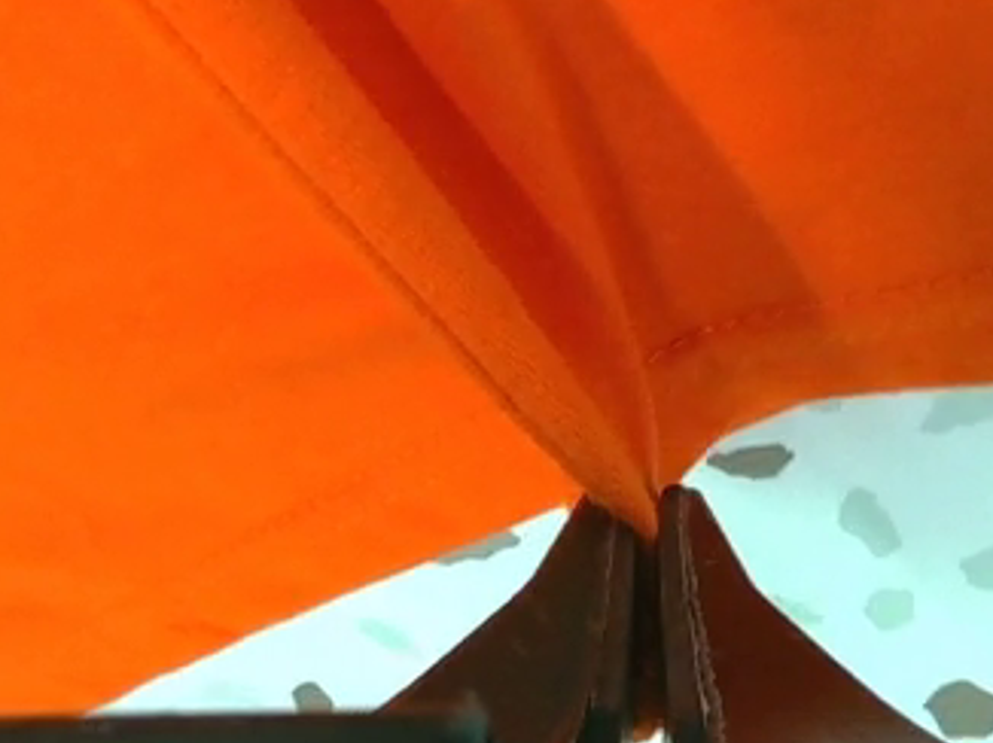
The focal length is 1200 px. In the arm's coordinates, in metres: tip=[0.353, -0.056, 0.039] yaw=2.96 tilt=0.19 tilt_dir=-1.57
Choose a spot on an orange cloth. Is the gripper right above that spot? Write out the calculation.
Orange cloth: pixel (290, 92)
Spot straight below the gripper: (651, 422)
Error right in the picture ≈ -0.041 m
Error up in the picture ≈ 0.046 m
Picture right, in the arm's axes = (cos(yaw), sin(yaw)) = (cos(2.96), sin(2.96)) = (-0.984, 0.181)
Picture up, in the arm's axes = (-sin(yaw), cos(yaw)) = (-0.181, -0.984)
Move = error right × picture right + error up × picture up = -0.041 × (-0.984, 0.181) + 0.046 × (-0.181, -0.984) = (0.032, -0.053) m
Target = tip + move = (0.353, -0.056) + (0.032, -0.053) = (0.385, -0.109) m
Length of the move = √(0.032² + (-0.053)²) = 0.062 m
Lined up (within 0.02 m)? 0.062 ≥ 0.02, so no
